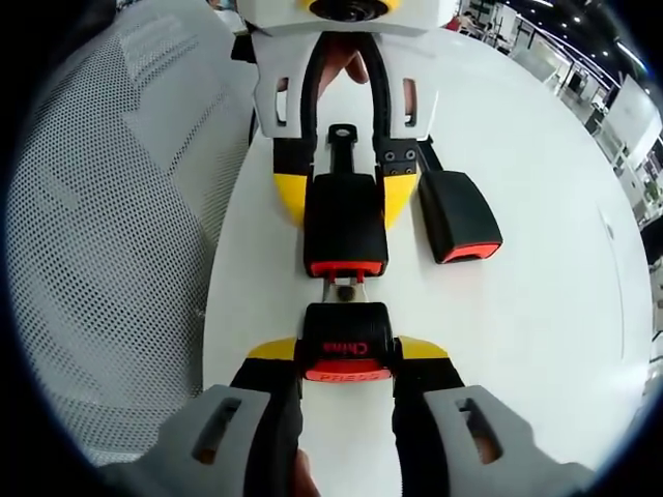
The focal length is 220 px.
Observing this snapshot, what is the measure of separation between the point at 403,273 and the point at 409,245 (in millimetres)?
23

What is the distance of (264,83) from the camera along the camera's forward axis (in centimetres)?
8.3

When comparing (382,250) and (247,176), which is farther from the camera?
(247,176)

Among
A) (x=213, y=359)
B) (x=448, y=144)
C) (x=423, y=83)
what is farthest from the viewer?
(x=448, y=144)

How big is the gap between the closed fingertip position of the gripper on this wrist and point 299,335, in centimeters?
3.0

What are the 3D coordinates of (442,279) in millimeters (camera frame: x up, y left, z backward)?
(-22, -74, -146)

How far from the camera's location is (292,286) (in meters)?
0.143

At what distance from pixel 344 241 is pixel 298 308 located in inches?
2.06

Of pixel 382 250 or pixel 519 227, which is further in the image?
pixel 519 227

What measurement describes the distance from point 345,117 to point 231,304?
0.747 ft

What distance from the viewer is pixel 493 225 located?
0.429 ft

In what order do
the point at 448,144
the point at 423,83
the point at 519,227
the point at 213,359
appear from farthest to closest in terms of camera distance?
the point at 448,144
the point at 519,227
the point at 213,359
the point at 423,83

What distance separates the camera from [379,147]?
116 millimetres

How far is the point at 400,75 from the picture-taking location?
0.268 ft

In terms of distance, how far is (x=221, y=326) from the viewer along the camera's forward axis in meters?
0.130

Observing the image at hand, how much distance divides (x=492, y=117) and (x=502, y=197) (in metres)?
0.201

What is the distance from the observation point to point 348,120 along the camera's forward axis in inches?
8.72

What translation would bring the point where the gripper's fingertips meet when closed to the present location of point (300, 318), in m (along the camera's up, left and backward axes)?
(0.017, 0.029, -0.009)

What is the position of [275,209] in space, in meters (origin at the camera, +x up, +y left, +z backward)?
(0.031, 0.052, -0.169)

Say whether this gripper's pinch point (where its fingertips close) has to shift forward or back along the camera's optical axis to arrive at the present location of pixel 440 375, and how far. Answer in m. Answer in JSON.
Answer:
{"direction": "back", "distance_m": 0.058}

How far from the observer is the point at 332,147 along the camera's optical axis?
7.56 inches

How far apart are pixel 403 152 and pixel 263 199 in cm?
11.7

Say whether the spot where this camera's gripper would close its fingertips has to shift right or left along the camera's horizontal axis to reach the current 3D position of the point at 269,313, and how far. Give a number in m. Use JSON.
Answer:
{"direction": "left", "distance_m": 0.050}

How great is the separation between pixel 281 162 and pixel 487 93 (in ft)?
1.560

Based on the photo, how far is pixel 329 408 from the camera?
0.110 metres

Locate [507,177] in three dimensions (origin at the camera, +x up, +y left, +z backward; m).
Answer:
(0.085, -0.198, -0.195)

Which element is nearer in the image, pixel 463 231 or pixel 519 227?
pixel 463 231
